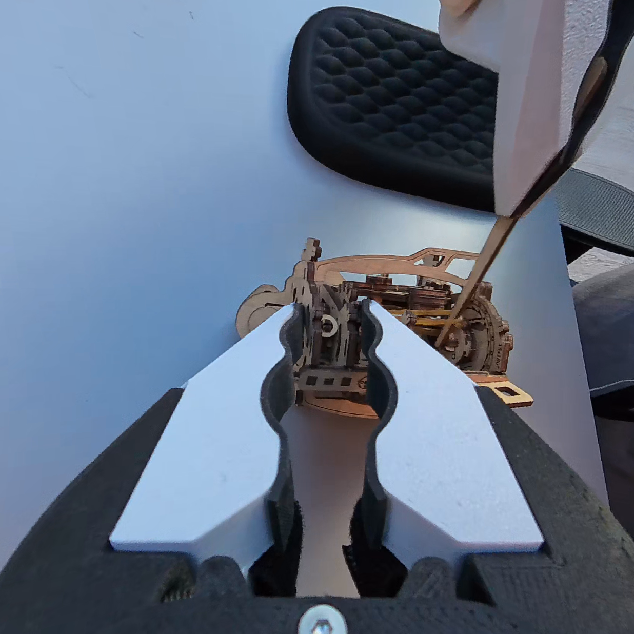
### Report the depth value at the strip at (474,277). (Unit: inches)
~6.1 inches.

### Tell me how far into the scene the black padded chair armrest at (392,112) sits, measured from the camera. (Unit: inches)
~10.2 inches.

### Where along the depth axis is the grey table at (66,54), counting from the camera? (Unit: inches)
~9.3 inches.

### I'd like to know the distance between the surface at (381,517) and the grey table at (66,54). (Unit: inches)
~11.0 inches.

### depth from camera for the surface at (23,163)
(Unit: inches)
~8.2 inches.

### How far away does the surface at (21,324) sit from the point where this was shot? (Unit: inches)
~7.2 inches.

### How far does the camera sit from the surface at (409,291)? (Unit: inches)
~6.4 inches.

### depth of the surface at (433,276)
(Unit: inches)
~6.3 inches.

